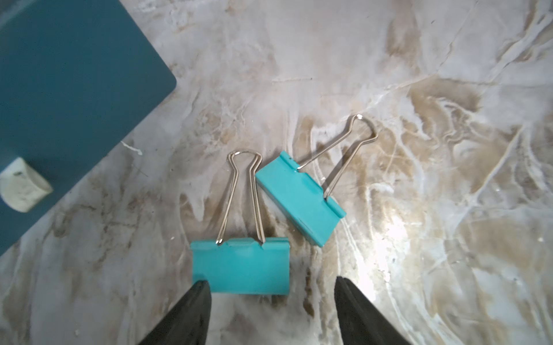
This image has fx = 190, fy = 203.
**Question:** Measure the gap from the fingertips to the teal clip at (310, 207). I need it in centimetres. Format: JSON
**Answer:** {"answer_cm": 4.3}

